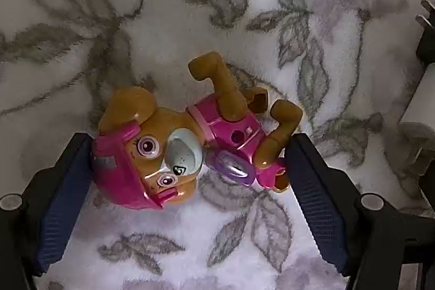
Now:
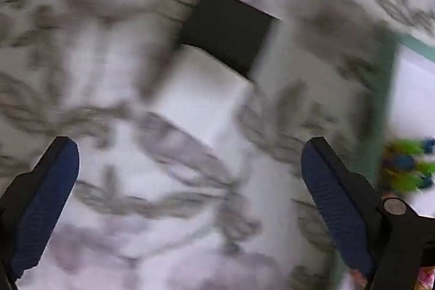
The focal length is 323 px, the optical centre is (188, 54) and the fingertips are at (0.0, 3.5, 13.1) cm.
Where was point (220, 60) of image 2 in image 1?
out of view
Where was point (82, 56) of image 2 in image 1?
[341, 54]
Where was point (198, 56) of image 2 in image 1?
out of view
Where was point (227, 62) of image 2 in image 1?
out of view
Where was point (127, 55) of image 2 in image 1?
[381, 60]
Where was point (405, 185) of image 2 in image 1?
out of view
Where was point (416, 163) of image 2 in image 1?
out of view
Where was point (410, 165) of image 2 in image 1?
out of view
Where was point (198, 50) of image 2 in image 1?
out of view
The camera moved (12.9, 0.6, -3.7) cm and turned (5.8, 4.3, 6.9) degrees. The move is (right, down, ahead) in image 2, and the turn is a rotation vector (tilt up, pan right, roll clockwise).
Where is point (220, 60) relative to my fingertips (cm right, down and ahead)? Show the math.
In image 1: out of view, so can't triangulate
Depth by eye: about 17.4 cm
Right of the camera = (x - centre x) * depth / focal length = (220 - 188) * 17.4 / 323 = 1.7 cm
Down from the camera = (y - centre y) * depth / focal length = (60 - 54) * 17.4 / 323 = 0.3 cm
Offset = (right, down, depth) - fingertips = (1.7, 0.3, 17.4) - (0.0, 3.5, 13.1) = (1.7, -3.2, 4.3) cm
Between the fingers? no
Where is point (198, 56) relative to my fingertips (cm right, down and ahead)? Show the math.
In image 1: out of view, so can't triangulate
Depth by eye: about 17.3 cm
Right of the camera = (x - centre x) * depth / focal length = (198 - 188) * 17.3 / 323 = 0.5 cm
Down from the camera = (y - centre y) * depth / focal length = (56 - 54) * 17.3 / 323 = 0.1 cm
Offset = (right, down, depth) - fingertips = (0.5, 0.1, 17.3) - (0.0, 3.5, 13.1) = (0.5, -3.4, 4.2) cm
Between the fingers? no
